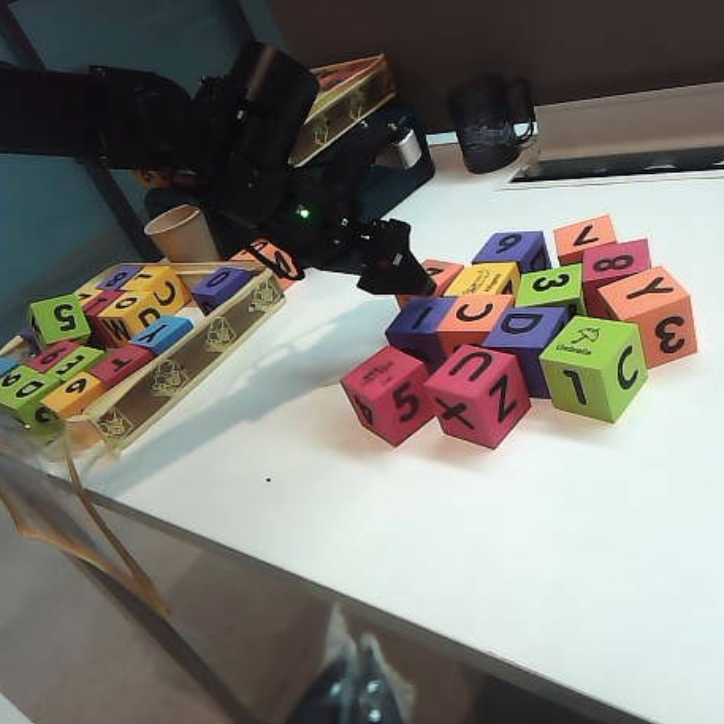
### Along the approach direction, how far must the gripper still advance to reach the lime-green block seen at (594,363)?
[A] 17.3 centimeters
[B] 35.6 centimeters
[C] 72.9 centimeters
B

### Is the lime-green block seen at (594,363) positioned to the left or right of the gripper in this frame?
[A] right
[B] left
A

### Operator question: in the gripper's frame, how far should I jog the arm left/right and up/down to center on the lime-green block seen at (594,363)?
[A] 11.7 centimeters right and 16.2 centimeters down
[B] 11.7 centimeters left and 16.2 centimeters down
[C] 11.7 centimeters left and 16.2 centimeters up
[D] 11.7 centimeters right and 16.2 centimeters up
A

